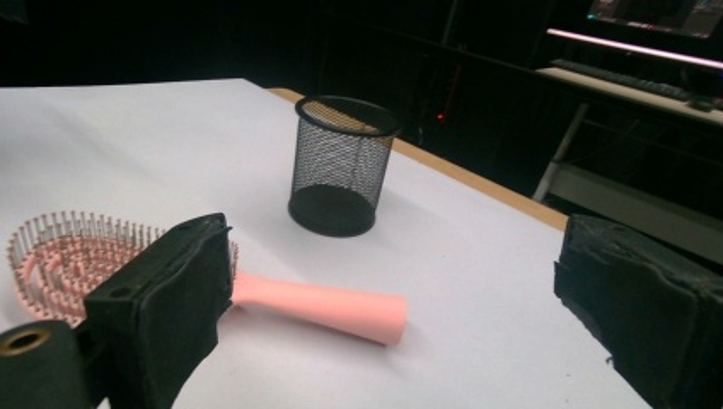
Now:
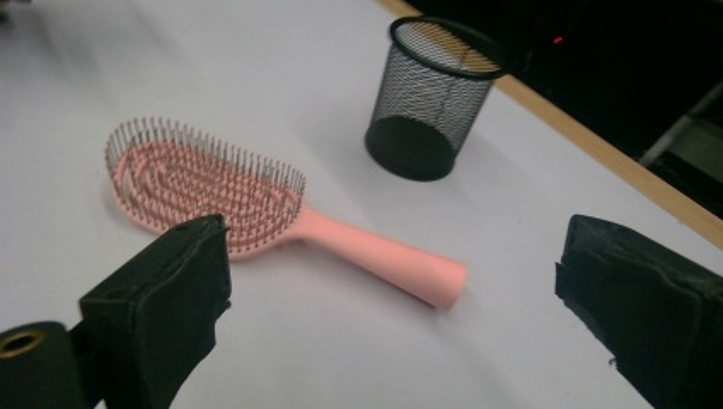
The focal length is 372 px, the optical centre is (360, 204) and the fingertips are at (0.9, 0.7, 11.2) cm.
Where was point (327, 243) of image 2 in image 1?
[269, 303]
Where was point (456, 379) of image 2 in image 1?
out of view
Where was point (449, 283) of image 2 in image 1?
[394, 317]
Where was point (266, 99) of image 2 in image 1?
[186, 184]
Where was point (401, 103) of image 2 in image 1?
[317, 169]
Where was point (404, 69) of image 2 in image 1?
[315, 138]
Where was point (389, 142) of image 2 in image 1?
[311, 207]
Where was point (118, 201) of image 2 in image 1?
[25, 304]
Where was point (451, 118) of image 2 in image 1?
[363, 177]
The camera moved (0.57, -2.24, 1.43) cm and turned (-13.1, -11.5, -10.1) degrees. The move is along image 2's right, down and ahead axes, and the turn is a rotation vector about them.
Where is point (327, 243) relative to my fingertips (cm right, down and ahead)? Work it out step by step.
In image 1: (269, 303)
Lens distortion: small
Corrected for the turn = (269, 303) rotated by (13.1, 11.5, 10.1) degrees = (339, 204)
Shift in y = 204 - 243 = -39 px
Pixels from centre = 204 - 204 = 0 px
Depth = (focal length · move down - pixels from centre · move ahead) / shift = (372 · (-2.24) - 0 · 1.43) / (-39) = (-833.28 - 0) / (-39) = -833.28 / (-39) = 21.4 cm
Right of the camera = (x - centre x) · depth / focal length = (327 - 360) · 21.4 / 372 = -1.9 cm
Down from the camera = (y - centre y) · depth / focal length = (243 - 204) · 21.4 / 372 = 2.2 cm
Offset = (right, down, depth) - fingertips = (-1.9, 2.2, 21.4) - (0.9, 0.7, 11.2) = (-2.8, 1.5, 10.2) cm
Between the fingers? no
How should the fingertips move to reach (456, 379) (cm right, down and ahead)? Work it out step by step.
In image 1: out of view, so can't triangulate
Depth ≈ 19.7 cm
Right of the camera = (x - centre x) · depth / focal length = (456 - 360) · 19.7 / 372 = 5.1 cm
Down from the camera = (y - centre y) · depth / focal length = (379 - 204) · 19.7 / 372 = 9.3 cm
Offset = (right, down, depth) - fingertips = (5.1, 9.3, 19.7) - (0.9, 0.7, 11.2) = (4.2, 8.6, 8.5) cm
Between the fingers? no
